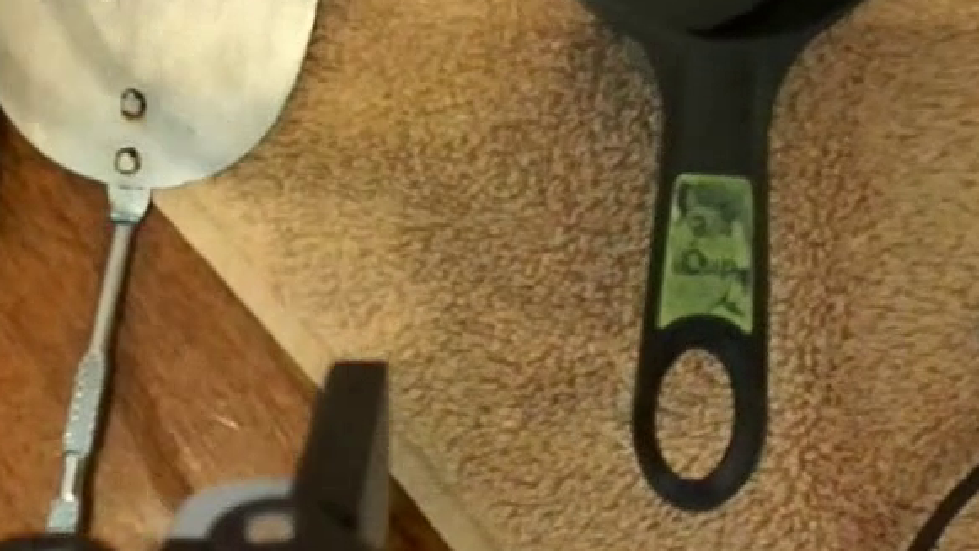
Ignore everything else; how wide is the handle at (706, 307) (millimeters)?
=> About 21 mm.
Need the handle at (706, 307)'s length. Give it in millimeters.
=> About 78 mm.
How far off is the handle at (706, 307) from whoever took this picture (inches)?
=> About 8.3 in.
